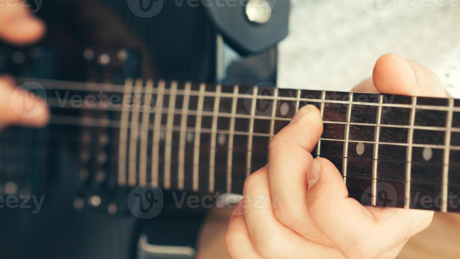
Estimate the actual length of the fret wire near 447,154. Roughly is fine. Reply in plain English.
Approximately 5 centimetres.

Find the distance between the fret wire near 447,154 and the camera. Roughly is fine. Reply in plain English.
I'd say 28 centimetres.

